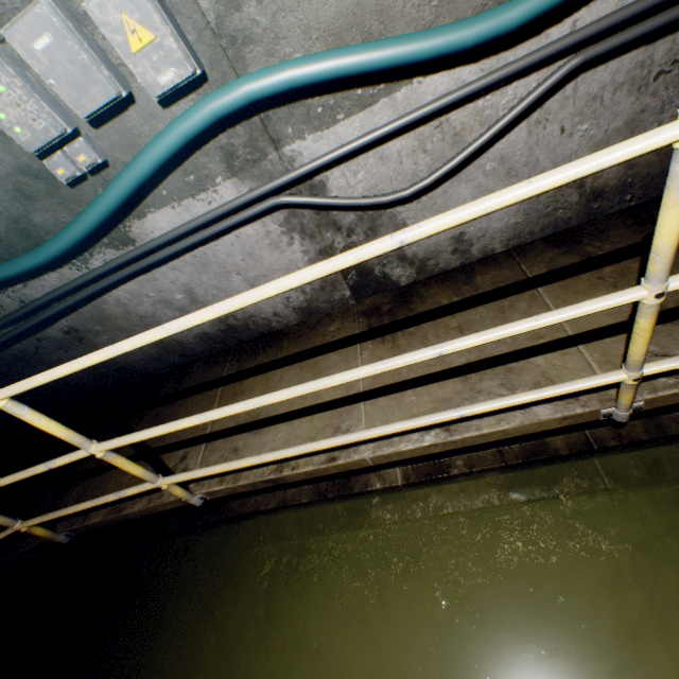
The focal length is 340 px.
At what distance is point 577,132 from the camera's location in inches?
79.2

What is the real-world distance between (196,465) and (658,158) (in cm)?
363

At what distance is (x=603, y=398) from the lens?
1.61 m

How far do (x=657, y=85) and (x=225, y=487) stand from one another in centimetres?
342

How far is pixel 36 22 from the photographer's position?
4.83 ft

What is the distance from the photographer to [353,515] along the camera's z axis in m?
2.59

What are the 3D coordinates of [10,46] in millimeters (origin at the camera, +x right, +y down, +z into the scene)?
(-1577, -1404, 1625)

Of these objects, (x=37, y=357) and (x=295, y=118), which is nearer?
(x=295, y=118)

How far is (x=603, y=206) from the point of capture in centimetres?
234

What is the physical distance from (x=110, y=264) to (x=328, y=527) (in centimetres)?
254

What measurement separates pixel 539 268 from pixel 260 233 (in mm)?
1949

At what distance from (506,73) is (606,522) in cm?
261

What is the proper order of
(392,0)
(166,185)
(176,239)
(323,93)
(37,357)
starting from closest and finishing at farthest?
(392,0) < (323,93) < (166,185) < (176,239) < (37,357)

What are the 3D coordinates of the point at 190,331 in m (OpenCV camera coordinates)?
(-1.36, -0.07, 3.09)

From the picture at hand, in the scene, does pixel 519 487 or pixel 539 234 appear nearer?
pixel 519 487

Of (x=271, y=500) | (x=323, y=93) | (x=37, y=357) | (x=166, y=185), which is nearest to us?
(x=323, y=93)

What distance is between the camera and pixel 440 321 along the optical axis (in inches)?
92.6

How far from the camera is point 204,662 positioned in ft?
8.09

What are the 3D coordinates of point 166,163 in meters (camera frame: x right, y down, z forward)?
(-1.01, -1.02, 1.97)

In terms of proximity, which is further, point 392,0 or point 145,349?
point 145,349

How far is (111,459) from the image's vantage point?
1.83 meters

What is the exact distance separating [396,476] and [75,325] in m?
2.96

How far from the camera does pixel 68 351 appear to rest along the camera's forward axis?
3.13m
